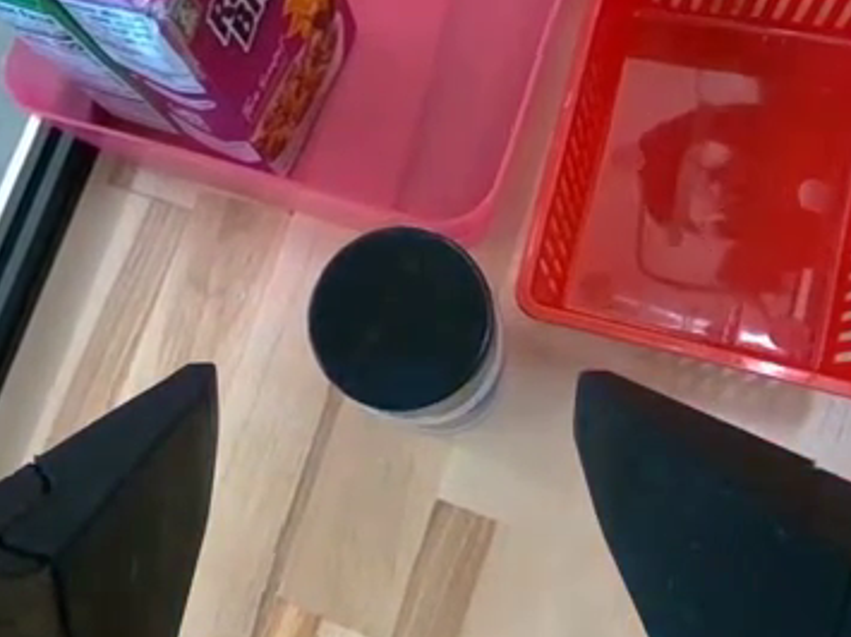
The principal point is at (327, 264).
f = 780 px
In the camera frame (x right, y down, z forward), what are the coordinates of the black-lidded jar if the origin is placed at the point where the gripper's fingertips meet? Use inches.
(0.3, -0.3, 2.9)
